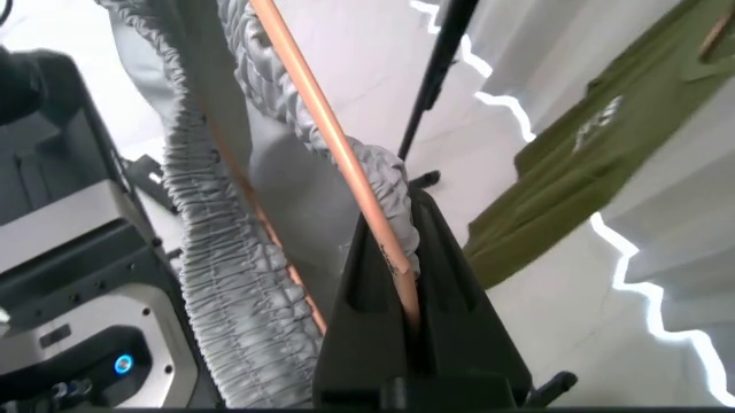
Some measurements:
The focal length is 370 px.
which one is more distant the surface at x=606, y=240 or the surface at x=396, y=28 The surface at x=396, y=28.
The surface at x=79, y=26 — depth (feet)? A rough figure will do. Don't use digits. Four feet.
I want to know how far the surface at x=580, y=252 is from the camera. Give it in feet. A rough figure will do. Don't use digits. Four feet.
